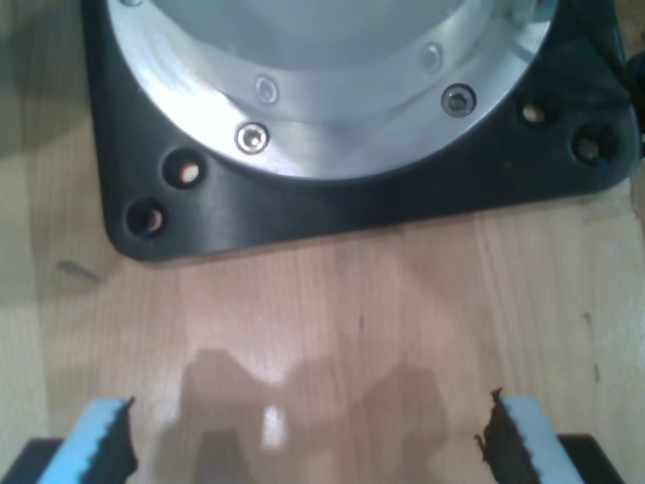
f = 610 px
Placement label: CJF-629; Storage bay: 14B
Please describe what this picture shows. The picture shows a round, shiny metal piece mounted on a dark plate with holes, resting on a light wooden surface, with two gripper fingers visible at the lower edge.
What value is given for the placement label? CJF-629
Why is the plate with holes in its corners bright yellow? The plate is black, not yellow.
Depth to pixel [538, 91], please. 15.1 cm
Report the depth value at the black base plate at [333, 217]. 16.7 cm
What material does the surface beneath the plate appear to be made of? It appears to be wood.
